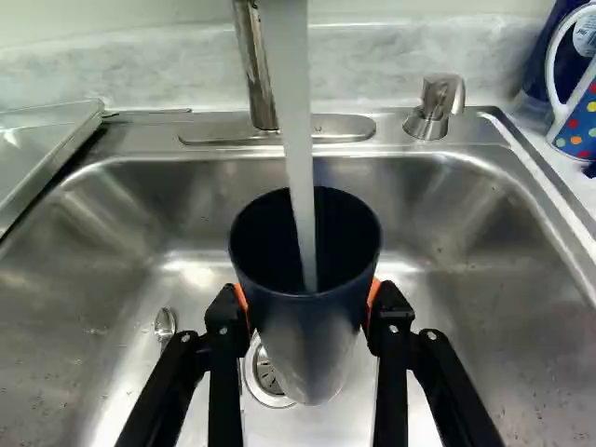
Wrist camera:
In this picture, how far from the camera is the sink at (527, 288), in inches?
8.6 in
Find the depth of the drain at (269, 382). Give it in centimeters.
32.7 cm
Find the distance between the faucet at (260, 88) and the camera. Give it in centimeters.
23.2 cm
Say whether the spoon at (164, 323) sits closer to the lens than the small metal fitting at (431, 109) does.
no
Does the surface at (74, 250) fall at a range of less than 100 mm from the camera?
no
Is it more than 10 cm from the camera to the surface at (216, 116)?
yes
